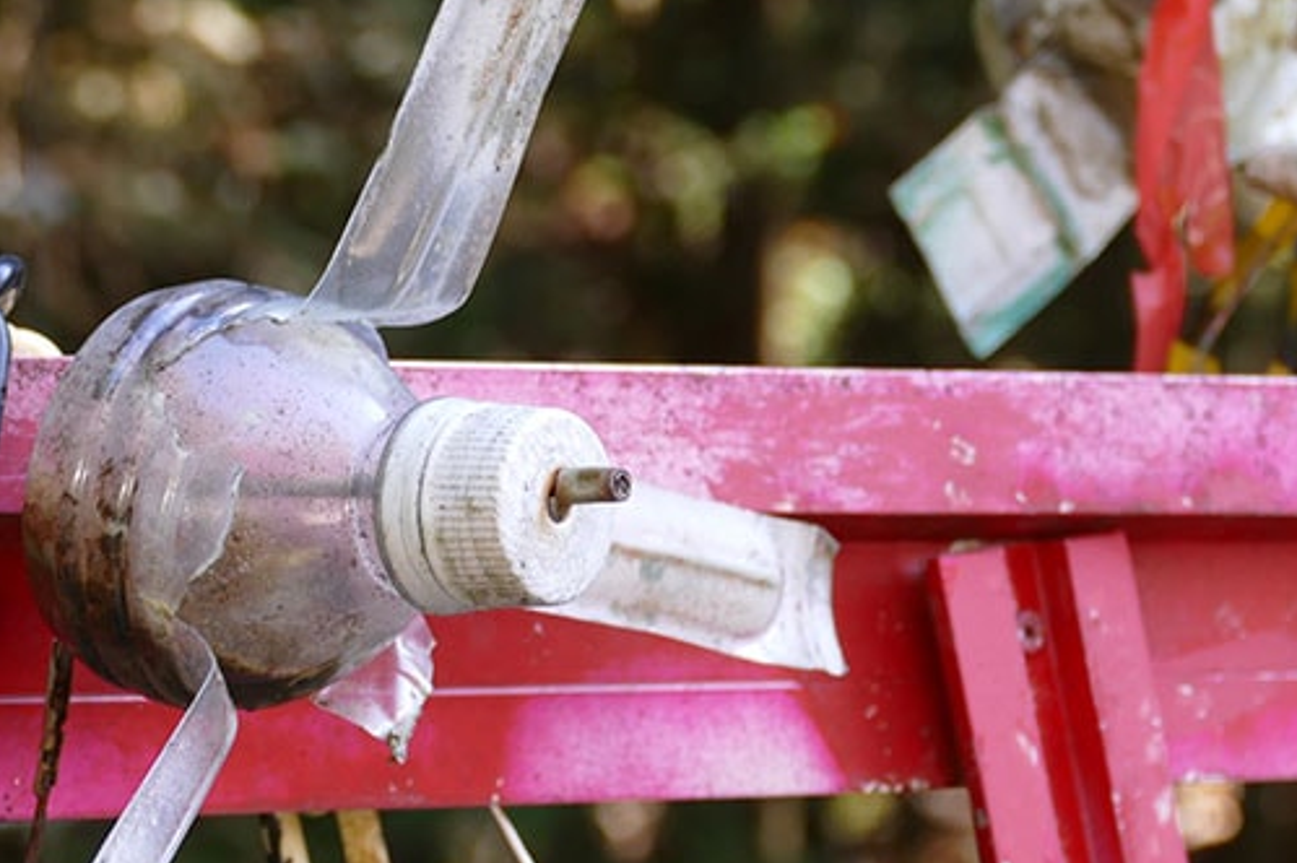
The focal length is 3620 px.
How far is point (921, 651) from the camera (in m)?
0.815
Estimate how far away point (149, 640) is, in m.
0.662
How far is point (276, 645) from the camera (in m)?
0.666
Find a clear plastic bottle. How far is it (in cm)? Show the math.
Location: (284, 500)
Endpoints: (29, 489), (606, 510)
Apparent size = sqrt((606 - 29)**2 + (510 - 489)**2) = 577 px
Physical size ~ 10.5 cm
Distance from the camera = focal length * physical size / apparent size = 3620 * 10.5 / 577 = 65.9 cm
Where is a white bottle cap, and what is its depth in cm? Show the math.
Location: (487, 508)
Endpoints: (378, 479), (609, 539)
Apparent size = sqrt((609 - 378)**2 + (539 - 479)**2) = 239 px
Physical size ~ 4.3 cm
Distance from the camera = focal length * physical size / apparent size = 3620 * 4.3 / 239 = 65.1 cm
